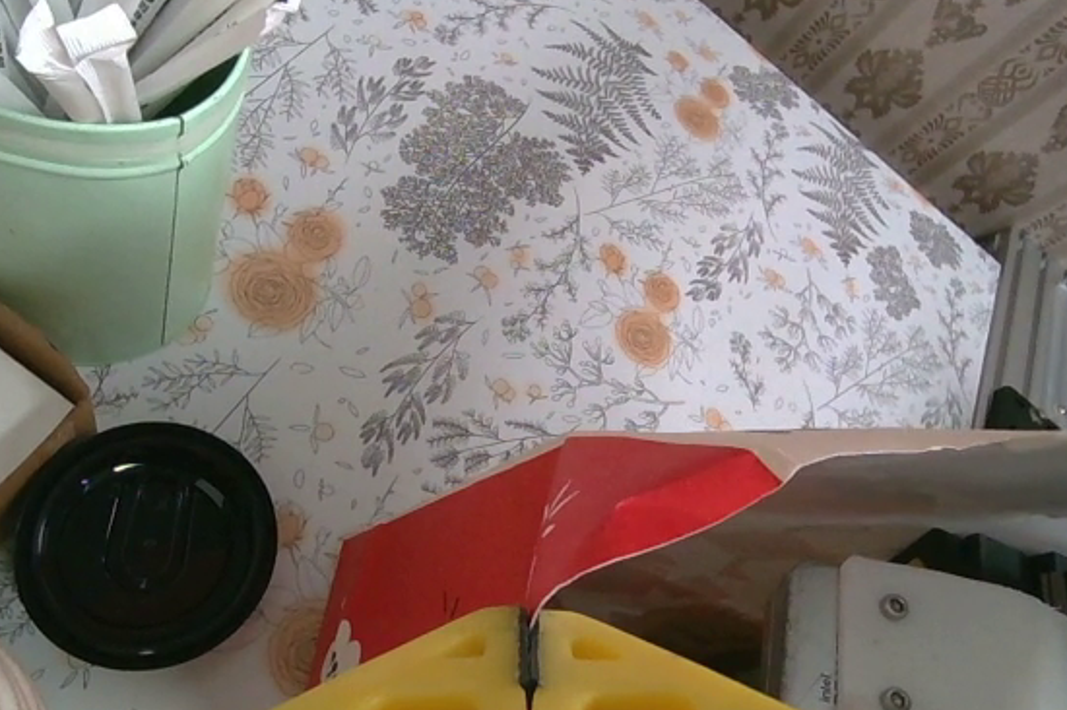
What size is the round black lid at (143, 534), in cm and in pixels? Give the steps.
True span ~ 8.9 cm
Edge pixels: (143, 423), (143, 670)
Span in pixels = 670 - 423 = 247 px
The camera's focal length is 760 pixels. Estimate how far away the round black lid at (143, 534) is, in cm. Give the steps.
Depth = focal length * true span / span in pixels = 760 * 8.9 / 247 = 27.4 cm
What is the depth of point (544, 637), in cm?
8.2
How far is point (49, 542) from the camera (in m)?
0.27
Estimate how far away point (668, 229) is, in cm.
51.7
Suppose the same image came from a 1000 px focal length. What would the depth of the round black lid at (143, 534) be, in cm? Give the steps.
Depth = focal length * true span / span in pixels = 1000 * 8.9 / 247 = 36.0 cm
